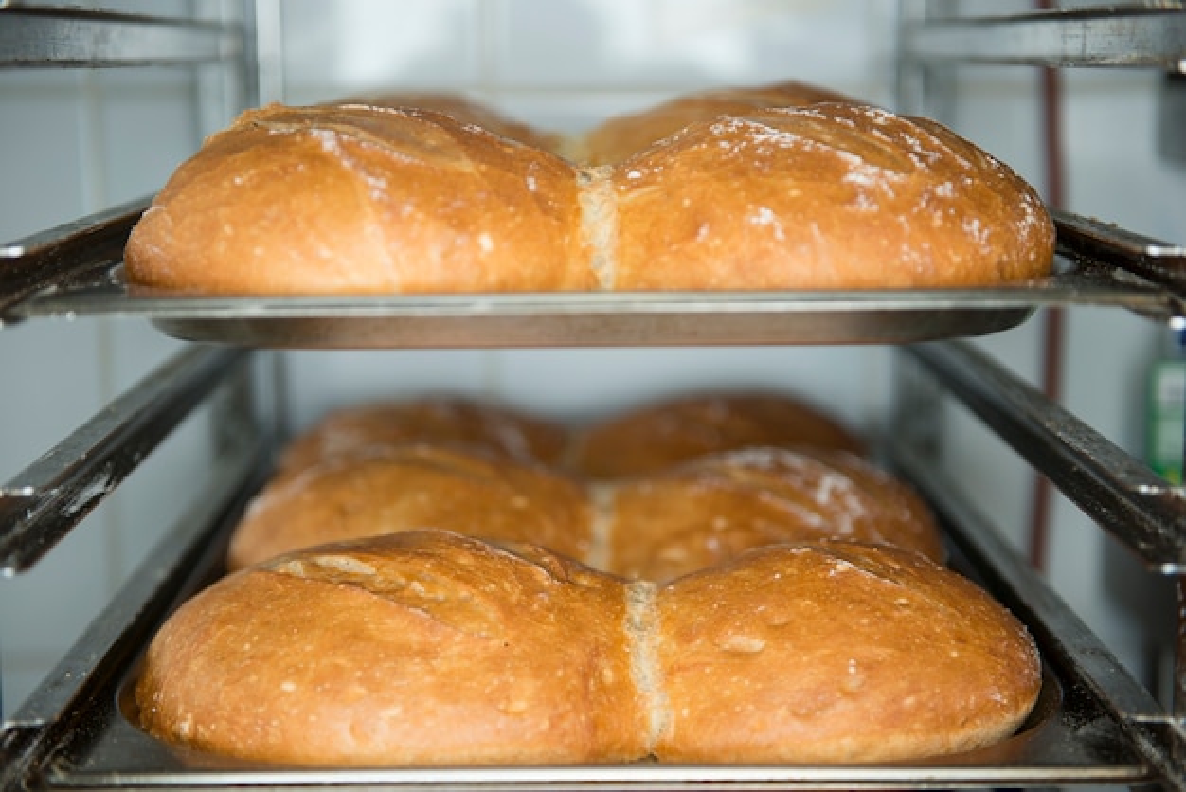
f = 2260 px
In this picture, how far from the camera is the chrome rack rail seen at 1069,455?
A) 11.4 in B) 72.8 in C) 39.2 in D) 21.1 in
C

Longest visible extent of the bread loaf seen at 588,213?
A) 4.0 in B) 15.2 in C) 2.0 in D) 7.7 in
B

